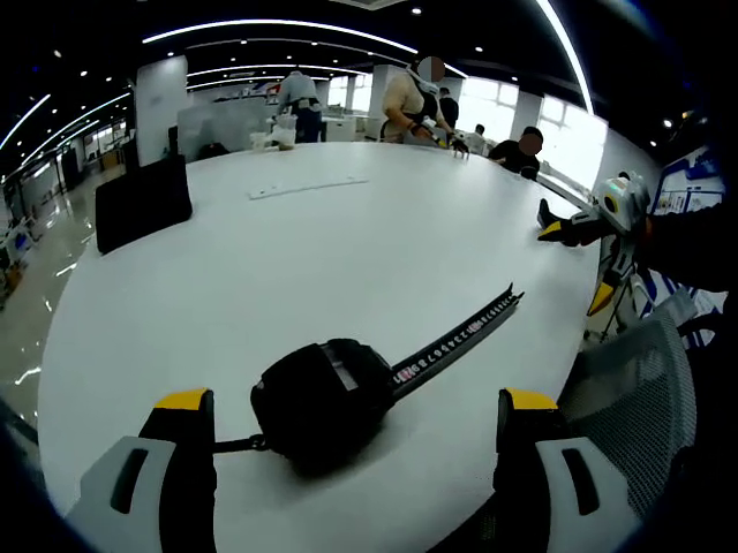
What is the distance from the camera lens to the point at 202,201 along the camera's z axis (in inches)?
17.22

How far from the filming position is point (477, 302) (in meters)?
0.291

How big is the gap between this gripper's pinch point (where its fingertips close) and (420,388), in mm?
99

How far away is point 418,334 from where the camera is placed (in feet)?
0.797

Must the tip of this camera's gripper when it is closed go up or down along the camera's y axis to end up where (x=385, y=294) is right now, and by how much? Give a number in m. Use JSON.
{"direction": "up", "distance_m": 0.041}

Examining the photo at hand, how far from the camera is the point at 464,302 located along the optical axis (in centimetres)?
28.7

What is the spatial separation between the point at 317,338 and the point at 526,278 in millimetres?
350

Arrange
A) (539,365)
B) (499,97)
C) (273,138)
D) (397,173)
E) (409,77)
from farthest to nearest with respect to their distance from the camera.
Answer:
(499,97) > (409,77) > (273,138) > (397,173) > (539,365)

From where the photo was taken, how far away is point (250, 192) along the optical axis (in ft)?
1.554

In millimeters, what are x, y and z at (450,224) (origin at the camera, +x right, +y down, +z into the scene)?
(174, -112, 461)

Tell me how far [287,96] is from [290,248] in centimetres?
255.8

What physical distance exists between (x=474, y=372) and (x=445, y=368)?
0.107 feet

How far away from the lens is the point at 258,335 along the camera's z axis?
0.216 meters

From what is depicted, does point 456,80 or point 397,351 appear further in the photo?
point 456,80

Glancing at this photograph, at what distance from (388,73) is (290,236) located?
653.4 cm

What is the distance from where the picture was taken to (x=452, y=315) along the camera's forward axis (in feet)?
0.880

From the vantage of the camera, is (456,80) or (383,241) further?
(456,80)

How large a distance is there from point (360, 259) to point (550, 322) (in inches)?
11.64

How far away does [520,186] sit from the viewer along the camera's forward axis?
1.011 meters

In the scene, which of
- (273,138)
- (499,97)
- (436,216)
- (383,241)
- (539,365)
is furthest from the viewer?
(499,97)

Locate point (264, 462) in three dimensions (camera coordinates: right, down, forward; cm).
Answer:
(-7.2, 13.2, 12.9)

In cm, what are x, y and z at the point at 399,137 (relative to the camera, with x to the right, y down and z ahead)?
(22.2, -88.6, 132.7)

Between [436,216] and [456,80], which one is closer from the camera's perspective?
[436,216]

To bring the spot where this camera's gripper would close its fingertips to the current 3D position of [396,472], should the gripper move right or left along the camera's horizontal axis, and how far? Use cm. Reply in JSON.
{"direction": "right", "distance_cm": 2.0}

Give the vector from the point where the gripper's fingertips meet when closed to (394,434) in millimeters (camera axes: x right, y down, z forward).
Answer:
(21, 62, 45)

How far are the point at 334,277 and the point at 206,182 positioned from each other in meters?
0.532

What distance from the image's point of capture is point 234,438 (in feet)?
0.450
